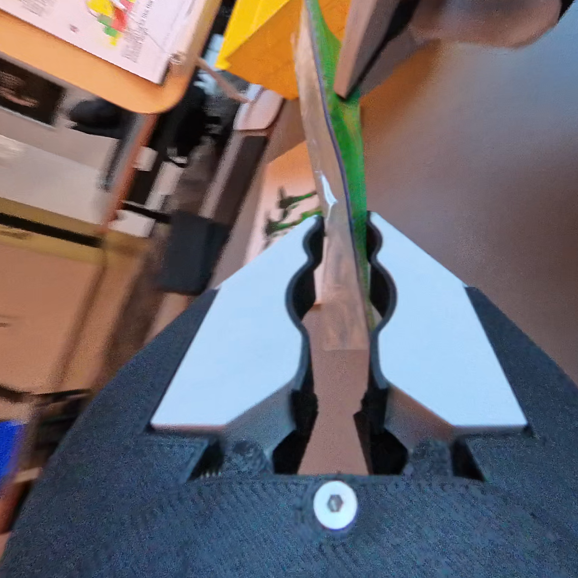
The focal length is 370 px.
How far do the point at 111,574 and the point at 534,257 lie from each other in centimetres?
19.8

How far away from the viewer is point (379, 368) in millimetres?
74

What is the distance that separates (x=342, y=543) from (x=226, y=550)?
15 mm

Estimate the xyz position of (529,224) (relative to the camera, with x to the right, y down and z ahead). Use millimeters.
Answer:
(130, -35, 177)

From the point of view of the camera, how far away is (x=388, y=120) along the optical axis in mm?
294

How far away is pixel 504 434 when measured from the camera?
0.199 ft

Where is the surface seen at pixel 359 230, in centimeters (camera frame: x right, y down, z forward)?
(2.6, -2.2, 12.6)

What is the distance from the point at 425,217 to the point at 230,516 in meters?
0.226

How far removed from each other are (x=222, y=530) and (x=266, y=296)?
5.2cm

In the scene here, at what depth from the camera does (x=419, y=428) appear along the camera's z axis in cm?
6.8

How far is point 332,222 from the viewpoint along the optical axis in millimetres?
135

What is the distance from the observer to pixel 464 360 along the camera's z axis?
0.072 meters

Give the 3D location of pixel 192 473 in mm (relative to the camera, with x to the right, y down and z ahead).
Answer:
(-14, 28, 64)

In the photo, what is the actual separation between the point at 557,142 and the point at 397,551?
0.694 ft

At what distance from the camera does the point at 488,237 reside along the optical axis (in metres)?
0.196

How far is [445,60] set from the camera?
0.251 metres

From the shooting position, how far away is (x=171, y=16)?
0.422 m
